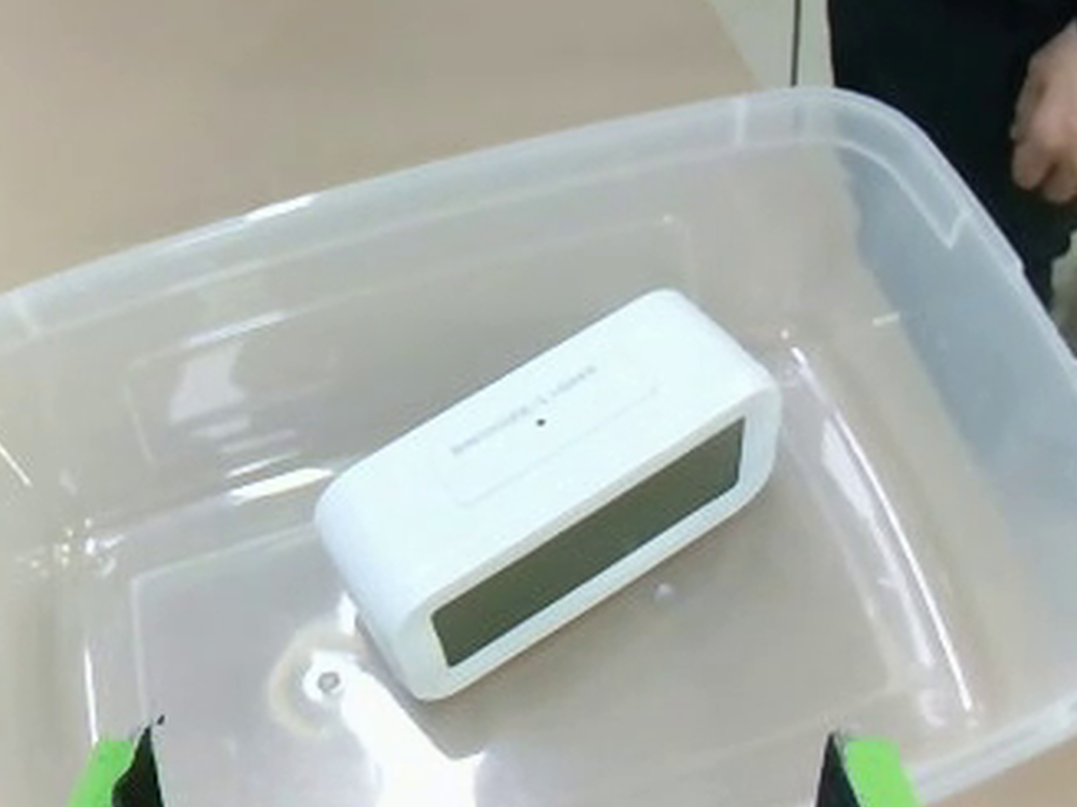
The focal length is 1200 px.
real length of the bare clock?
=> Probably 0.133 meters.
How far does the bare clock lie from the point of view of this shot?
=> Close to 0.319 meters.
